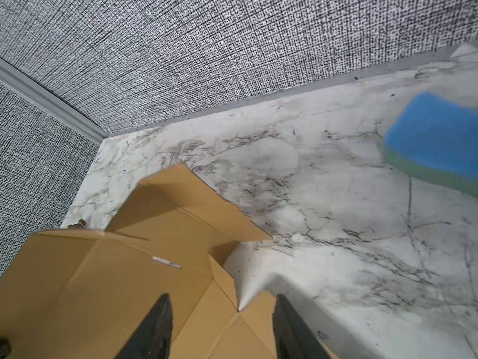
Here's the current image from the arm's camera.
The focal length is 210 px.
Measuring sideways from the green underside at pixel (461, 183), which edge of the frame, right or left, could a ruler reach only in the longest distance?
left
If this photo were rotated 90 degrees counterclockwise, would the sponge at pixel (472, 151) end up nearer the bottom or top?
top
